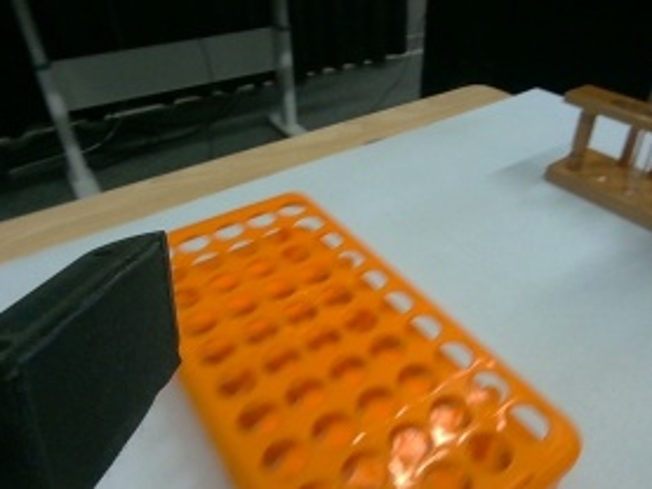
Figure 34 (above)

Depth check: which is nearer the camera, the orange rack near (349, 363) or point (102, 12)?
orange rack near (349, 363)
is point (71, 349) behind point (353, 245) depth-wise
No
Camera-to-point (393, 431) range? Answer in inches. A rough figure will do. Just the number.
8
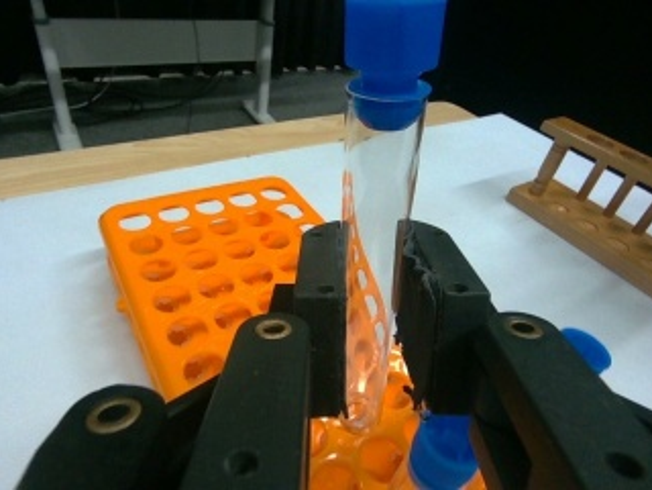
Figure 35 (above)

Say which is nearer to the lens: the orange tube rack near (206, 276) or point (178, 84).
orange tube rack near (206, 276)
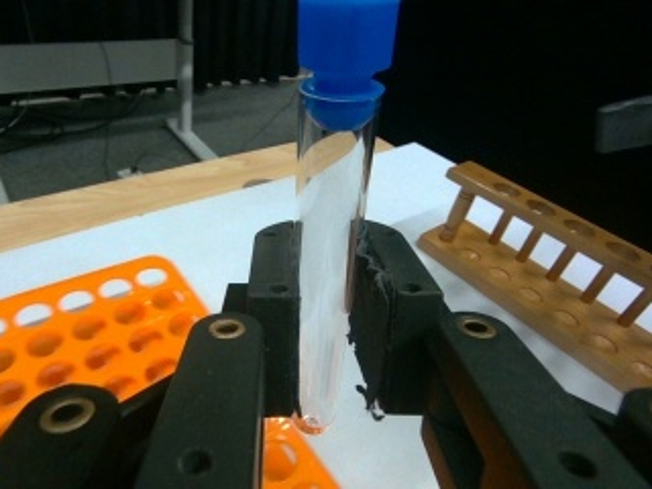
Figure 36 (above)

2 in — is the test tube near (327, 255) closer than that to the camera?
No
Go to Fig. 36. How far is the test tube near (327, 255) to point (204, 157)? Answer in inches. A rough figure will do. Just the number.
67
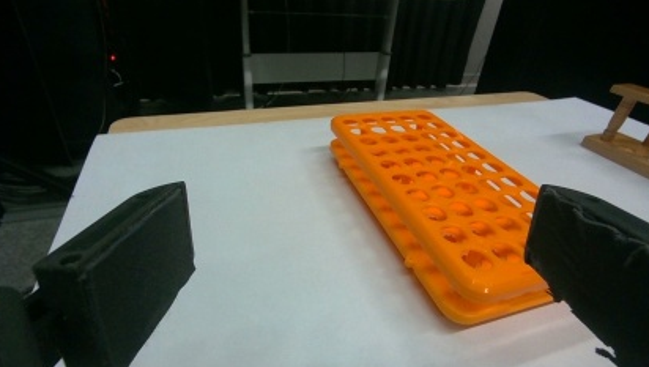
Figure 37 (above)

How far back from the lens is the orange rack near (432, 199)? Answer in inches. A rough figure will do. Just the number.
10
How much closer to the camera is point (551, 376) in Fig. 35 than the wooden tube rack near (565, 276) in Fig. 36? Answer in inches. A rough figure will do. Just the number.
15
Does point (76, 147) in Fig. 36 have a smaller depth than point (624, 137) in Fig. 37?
No
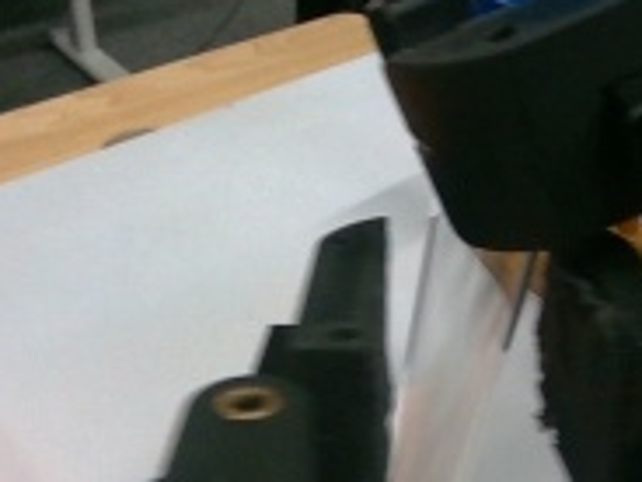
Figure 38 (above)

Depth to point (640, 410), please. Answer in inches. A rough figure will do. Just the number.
3
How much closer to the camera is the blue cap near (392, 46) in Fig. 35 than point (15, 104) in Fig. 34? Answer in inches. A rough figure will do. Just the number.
72
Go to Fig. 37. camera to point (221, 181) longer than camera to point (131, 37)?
No
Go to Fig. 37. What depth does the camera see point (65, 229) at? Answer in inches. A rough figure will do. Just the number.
11
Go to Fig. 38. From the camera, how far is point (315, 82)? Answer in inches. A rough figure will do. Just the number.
19
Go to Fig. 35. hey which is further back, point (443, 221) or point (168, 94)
point (168, 94)
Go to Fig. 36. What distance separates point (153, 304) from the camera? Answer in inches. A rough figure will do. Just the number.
10
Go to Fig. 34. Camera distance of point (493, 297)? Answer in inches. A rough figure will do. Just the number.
13
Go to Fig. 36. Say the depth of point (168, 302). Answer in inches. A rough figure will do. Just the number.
10
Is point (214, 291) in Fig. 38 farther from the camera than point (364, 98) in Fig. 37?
No
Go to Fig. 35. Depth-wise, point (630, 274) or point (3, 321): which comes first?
point (3, 321)
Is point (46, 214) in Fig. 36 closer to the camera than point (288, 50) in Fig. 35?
Yes
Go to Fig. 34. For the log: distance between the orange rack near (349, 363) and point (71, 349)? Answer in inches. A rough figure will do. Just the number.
7
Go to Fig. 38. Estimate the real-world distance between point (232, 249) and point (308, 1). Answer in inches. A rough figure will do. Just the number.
51
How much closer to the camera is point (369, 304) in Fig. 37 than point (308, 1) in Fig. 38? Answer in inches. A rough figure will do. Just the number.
52
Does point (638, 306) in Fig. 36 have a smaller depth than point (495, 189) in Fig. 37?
No
